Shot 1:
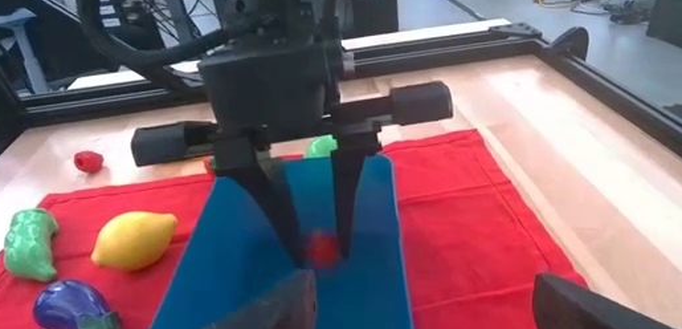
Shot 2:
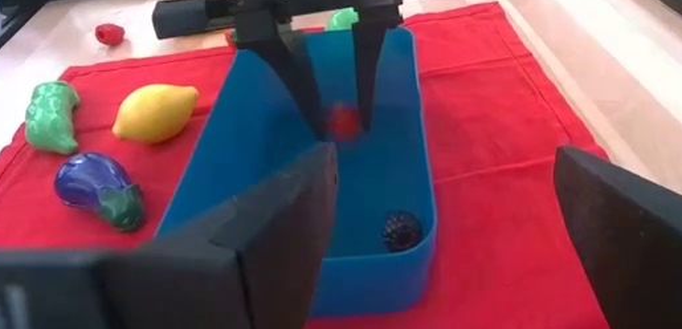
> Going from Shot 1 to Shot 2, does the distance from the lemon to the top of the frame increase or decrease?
Decrease.
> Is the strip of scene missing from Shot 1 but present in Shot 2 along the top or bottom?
Bottom.
